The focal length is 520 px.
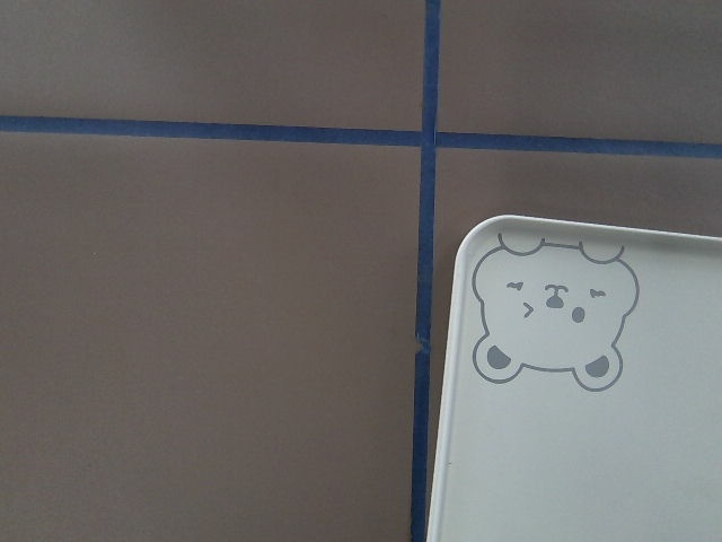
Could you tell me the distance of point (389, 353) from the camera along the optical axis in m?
0.346

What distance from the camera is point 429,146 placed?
0.346 meters

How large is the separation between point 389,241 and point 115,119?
19.2 cm

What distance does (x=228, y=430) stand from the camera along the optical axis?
34.3 centimetres

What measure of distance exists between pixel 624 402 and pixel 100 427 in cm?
34.6

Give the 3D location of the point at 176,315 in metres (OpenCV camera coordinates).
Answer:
(-0.120, 0.027, 0.340)

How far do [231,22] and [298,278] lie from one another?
17.0 cm

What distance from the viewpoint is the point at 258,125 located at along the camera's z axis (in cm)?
34.0

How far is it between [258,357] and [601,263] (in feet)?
0.774

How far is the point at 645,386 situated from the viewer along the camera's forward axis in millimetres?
354

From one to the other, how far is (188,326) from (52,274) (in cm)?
9.3

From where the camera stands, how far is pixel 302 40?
1.115 feet

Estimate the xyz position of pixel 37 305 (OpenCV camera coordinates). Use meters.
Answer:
(-0.208, 0.020, 0.335)

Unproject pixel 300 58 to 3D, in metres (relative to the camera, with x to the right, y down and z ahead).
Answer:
(-0.040, -0.140, 0.340)

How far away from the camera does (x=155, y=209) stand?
33.8 centimetres

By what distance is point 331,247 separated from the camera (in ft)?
1.128

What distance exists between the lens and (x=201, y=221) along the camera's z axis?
34.0cm
